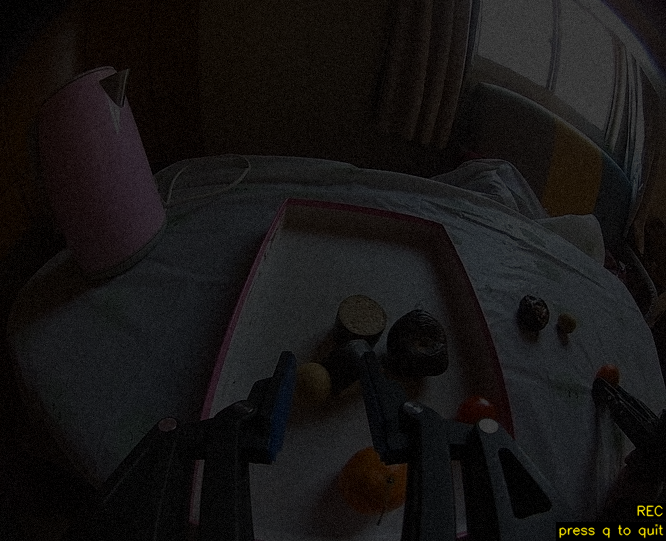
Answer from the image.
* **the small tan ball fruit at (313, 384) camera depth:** 5.5 inches.
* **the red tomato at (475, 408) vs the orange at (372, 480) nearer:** The orange.
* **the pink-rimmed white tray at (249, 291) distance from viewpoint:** 7.4 inches.
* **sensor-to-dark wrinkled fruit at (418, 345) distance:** 6.5 inches.
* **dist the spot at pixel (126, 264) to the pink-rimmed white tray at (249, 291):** 7.0 inches.
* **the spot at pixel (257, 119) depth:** 45.3 inches.
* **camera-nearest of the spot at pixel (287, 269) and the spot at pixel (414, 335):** The spot at pixel (414, 335).
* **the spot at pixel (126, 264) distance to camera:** 8.9 inches.
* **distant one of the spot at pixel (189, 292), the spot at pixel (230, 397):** The spot at pixel (189, 292).
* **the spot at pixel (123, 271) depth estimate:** 9.0 inches.
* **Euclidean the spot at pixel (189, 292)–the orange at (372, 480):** 8.3 inches.
